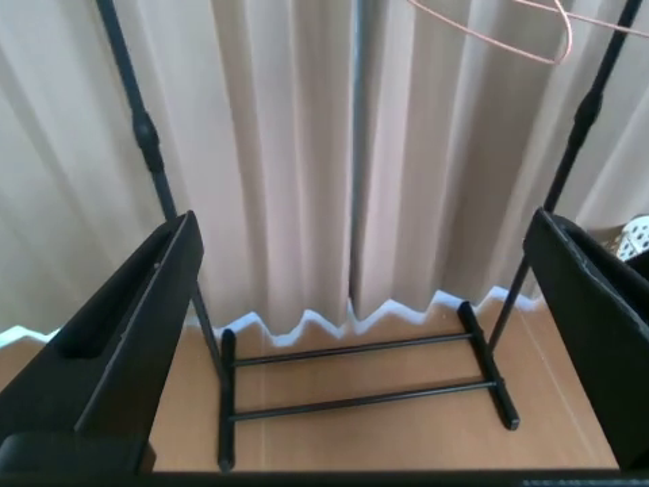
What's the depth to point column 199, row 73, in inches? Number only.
33.5
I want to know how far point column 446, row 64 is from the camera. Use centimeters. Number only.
86.9
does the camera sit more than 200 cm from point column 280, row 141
no
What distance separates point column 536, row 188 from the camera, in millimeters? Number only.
1195
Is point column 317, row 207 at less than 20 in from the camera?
no
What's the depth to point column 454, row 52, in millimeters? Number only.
843
